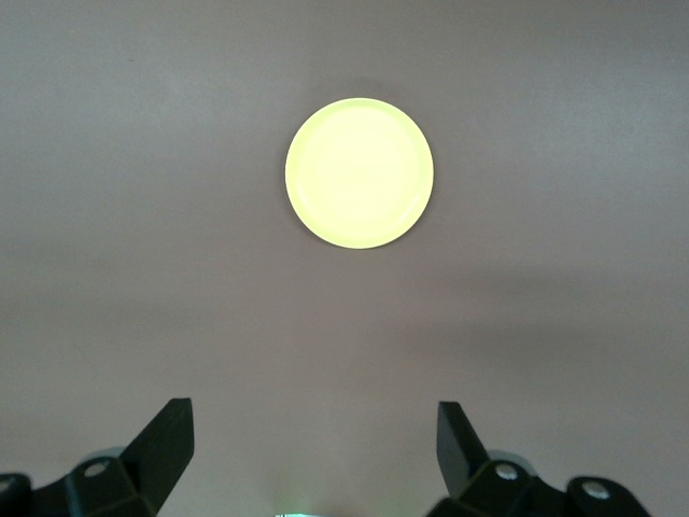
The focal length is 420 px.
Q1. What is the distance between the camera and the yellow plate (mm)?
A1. About 530 millimetres from the camera.

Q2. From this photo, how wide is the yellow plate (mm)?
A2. Roughly 184 millimetres.

